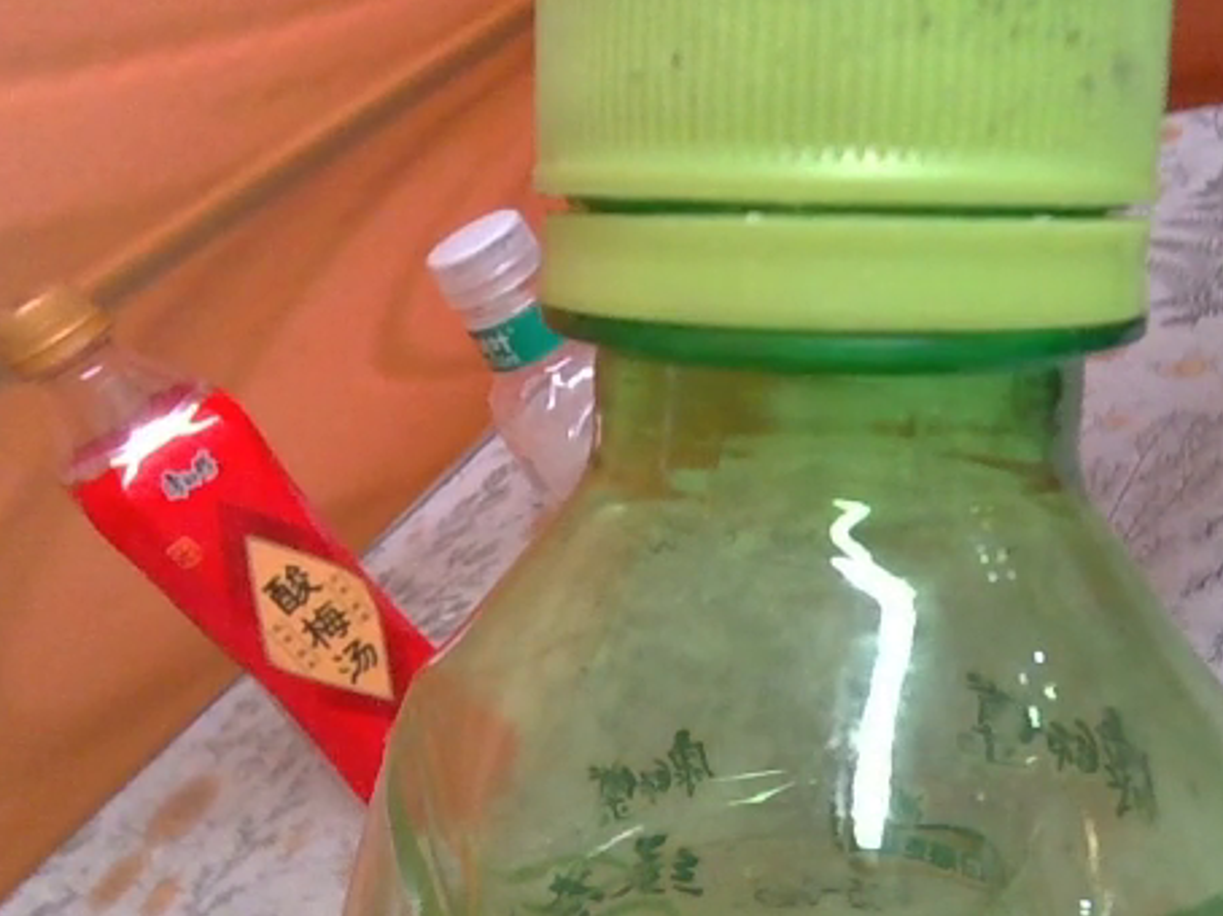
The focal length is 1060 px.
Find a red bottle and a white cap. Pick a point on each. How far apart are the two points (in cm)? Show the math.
Red bottle: at (176, 472), depth ≈ 31.4 cm
White cap: at (486, 262), depth ≈ 37.5 cm
Gap across the image ≈ 11.4 cm
Depth gap = 37.5 - 31.4 = 6.1 cm
Straight-line distance = sqrt(gap across the image^2 + depth gap^2) = sqrt(11.4^2 + 6.1^2) = 12.9 cm
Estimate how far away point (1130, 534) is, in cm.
37.2
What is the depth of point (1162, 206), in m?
0.536
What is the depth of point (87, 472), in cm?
30.9
